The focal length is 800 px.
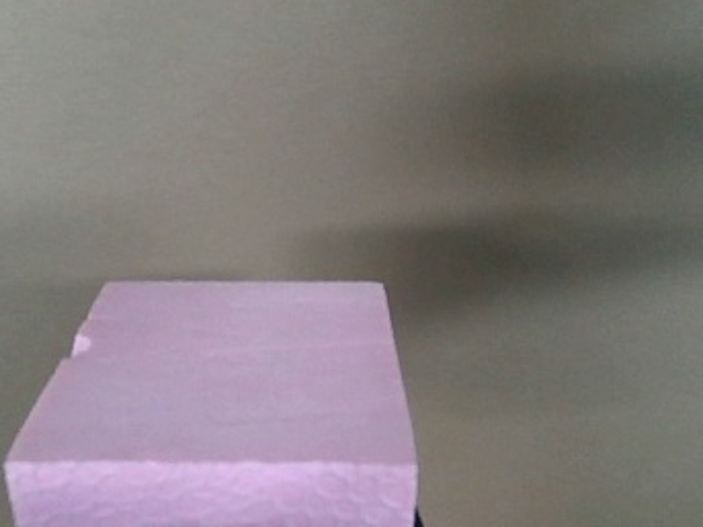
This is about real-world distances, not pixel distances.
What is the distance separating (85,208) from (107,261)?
0.019 metres

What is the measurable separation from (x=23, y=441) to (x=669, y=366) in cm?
25.0

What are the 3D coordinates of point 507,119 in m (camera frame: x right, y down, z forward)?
(0.052, -0.049, 0.273)

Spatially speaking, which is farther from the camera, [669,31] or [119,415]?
[669,31]

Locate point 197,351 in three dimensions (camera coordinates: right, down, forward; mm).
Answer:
(-28, 16, 144)

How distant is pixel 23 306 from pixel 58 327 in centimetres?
1.3

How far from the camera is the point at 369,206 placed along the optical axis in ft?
0.890

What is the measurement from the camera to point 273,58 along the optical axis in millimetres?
255

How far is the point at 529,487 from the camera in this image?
306 mm

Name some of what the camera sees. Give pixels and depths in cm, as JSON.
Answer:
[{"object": "matte pink foam cube", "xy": [214, 464], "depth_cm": 11.4}]

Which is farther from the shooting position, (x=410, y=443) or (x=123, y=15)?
(x=123, y=15)

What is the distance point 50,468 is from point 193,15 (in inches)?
6.84

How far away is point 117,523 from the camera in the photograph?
0.117 metres

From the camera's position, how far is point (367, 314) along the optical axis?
0.526 feet

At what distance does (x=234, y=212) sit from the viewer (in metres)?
0.264

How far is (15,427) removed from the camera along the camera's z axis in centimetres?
26.8

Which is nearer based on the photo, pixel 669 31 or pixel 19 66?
pixel 19 66

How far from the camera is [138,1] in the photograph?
0.801 ft
